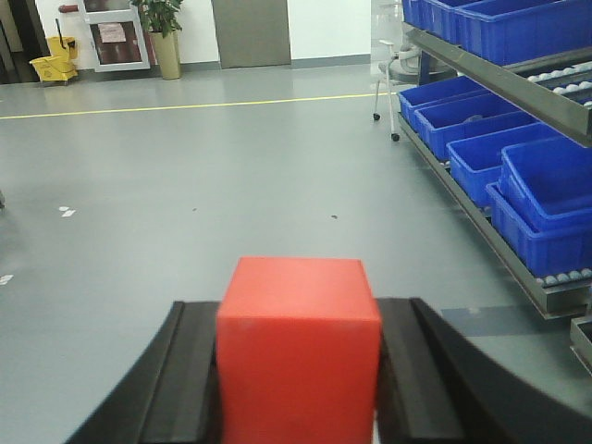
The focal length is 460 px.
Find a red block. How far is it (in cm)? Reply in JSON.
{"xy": [299, 327], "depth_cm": 9.0}
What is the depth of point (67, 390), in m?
1.366
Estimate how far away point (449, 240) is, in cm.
190.4
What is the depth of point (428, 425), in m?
0.079
